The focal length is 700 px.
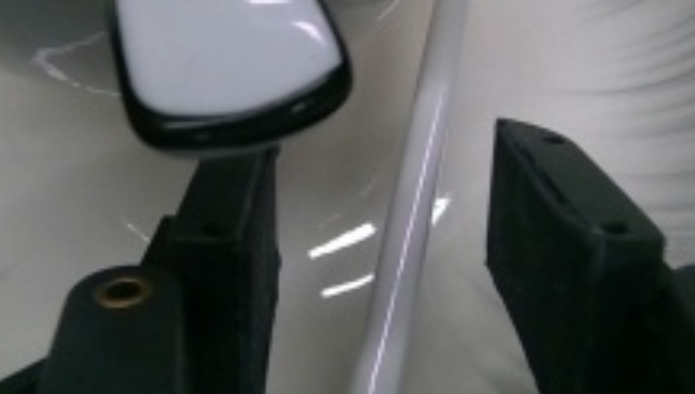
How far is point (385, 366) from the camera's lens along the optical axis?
0.399ft

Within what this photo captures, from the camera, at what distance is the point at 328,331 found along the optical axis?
0.416ft

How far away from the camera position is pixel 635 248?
2.74 inches

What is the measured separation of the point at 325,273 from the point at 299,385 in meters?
0.020

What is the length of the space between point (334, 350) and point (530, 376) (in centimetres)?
3.4

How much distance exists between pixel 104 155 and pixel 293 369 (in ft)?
0.188

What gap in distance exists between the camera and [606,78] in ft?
0.459

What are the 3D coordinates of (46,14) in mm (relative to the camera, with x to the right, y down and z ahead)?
(-35, -21, 77)

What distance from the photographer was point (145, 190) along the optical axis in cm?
13.6

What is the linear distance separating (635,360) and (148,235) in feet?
0.296

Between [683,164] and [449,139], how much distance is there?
42mm

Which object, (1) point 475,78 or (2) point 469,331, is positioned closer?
(2) point 469,331

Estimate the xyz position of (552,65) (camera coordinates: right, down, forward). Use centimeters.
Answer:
(4.2, -2.7, 14.4)

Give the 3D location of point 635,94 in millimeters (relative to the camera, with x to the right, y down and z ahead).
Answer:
(56, -20, 136)

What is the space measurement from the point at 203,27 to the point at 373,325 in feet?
0.267

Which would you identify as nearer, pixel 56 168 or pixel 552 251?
pixel 552 251

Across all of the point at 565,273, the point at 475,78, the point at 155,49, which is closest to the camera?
the point at 155,49

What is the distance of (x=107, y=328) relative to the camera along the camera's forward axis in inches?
2.47

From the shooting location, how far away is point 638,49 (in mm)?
138

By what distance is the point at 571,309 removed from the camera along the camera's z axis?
0.246ft

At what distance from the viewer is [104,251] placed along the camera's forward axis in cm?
13.1

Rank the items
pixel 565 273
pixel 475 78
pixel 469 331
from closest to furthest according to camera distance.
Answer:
pixel 565 273
pixel 469 331
pixel 475 78
